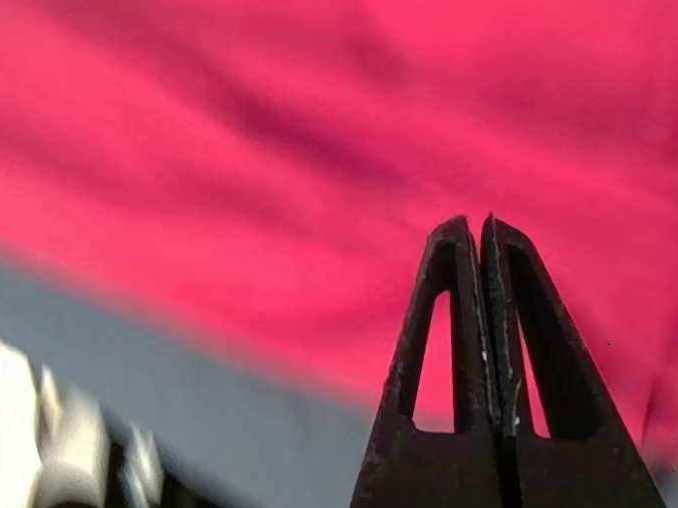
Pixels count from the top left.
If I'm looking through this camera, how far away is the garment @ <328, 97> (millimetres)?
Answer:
The range from the camera to the garment @ <328, 97> is 192 mm.
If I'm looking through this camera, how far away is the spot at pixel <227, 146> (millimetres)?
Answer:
The range from the camera to the spot at pixel <227, 146> is 210 mm.
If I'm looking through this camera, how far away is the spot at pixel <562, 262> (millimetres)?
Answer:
The range from the camera to the spot at pixel <562, 262> is 165 mm.
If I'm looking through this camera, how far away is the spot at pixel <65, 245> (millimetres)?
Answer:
The range from the camera to the spot at pixel <65, 245> is 250 mm.
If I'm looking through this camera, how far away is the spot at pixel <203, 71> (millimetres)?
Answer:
The range from the camera to the spot at pixel <203, 71> is 210 mm.
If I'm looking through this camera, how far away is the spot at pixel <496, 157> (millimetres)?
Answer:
The range from the camera to the spot at pixel <496, 157> is 171 mm.
